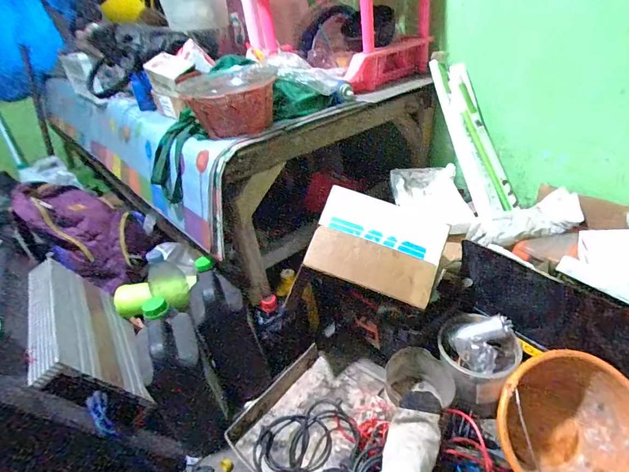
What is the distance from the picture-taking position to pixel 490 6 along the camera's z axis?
891 millimetres

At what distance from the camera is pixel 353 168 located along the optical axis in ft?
3.43

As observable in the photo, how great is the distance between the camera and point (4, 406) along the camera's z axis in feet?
2.03

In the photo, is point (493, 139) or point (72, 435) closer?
point (72, 435)

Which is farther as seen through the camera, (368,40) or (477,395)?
(368,40)

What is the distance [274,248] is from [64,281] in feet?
1.53

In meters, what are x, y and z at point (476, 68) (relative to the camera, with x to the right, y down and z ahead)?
(0.452, -0.463, 0.979)

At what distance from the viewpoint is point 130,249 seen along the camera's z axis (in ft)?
4.06

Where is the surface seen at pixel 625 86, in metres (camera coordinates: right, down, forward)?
(0.690, -0.331, 0.757)

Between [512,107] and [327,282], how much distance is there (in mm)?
693

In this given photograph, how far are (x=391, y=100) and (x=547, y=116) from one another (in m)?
0.41

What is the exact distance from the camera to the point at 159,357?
765 millimetres

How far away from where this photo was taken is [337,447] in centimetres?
79.3

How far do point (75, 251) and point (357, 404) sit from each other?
87.4cm

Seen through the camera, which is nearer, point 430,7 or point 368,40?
point 368,40

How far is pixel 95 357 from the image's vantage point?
2.519 feet

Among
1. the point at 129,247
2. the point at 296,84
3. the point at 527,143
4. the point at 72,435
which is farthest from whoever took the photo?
the point at 129,247

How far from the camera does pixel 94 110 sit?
134.7 cm

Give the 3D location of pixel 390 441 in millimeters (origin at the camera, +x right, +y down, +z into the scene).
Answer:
(140, 375, 657)

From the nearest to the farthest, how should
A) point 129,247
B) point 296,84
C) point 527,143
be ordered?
point 296,84 < point 527,143 < point 129,247

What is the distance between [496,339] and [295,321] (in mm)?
492

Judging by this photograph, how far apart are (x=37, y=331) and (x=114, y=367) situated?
0.18 meters

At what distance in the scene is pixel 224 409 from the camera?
875mm
